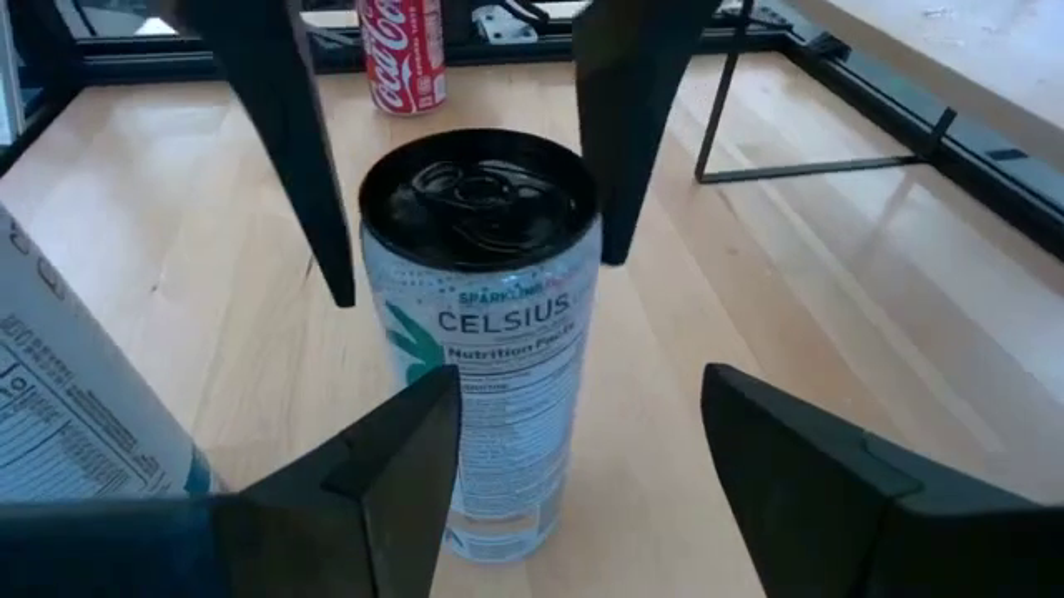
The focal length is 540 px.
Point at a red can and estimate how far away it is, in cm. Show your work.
Location: (401, 24)
Edges: (366, 59), (443, 54)
Apparent span = sqrt((443 - 366)**2 + (59 - 54)**2) = 77 px
Physical span ~ 6.3 cm
Distance = focal length * physical span / apparent span = 540 * 6.3 / 77 = 44.2 cm
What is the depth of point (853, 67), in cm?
54.2
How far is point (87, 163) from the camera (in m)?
0.418
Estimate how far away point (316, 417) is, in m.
0.257
